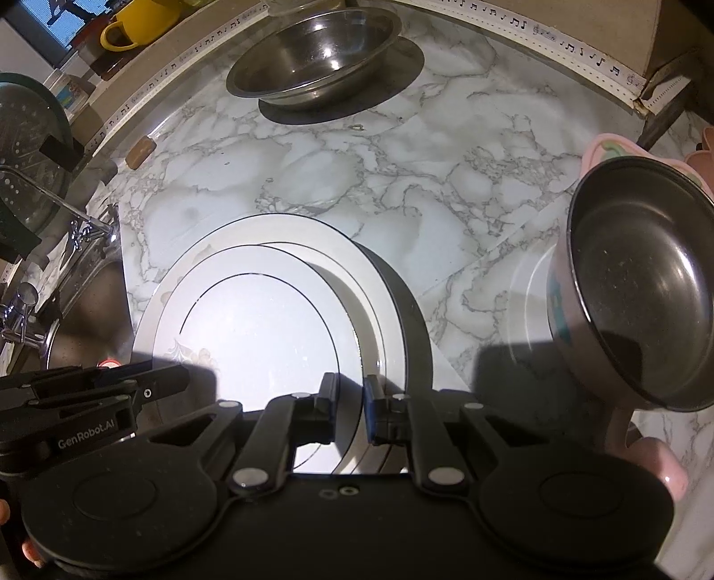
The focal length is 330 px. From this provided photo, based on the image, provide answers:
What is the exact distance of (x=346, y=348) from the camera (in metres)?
0.155

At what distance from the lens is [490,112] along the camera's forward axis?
0.773 ft

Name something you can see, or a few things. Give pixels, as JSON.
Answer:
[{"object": "window", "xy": [59, 26]}, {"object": "white strip", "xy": [575, 47]}]

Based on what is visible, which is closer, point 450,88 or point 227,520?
point 227,520

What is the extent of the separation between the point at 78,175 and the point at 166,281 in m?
0.396

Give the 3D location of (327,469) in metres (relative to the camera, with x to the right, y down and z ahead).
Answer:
(-0.011, 0.077, 0.140)

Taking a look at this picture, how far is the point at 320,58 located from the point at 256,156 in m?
0.169

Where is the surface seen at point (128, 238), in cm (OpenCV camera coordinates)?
(-26.8, -7.8, 33.0)

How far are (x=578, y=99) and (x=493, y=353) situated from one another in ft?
0.726

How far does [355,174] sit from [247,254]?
0.117m

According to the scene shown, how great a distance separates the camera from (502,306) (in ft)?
0.606

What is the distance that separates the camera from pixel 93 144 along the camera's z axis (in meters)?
0.361

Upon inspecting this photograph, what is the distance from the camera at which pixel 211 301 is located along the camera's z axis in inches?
7.48

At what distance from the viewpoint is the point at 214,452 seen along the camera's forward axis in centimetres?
6.5

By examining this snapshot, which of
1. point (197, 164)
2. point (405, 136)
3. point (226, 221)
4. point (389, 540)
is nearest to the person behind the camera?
point (389, 540)

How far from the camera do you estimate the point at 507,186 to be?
0.686 ft

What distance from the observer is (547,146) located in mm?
209

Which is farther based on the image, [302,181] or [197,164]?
[197,164]
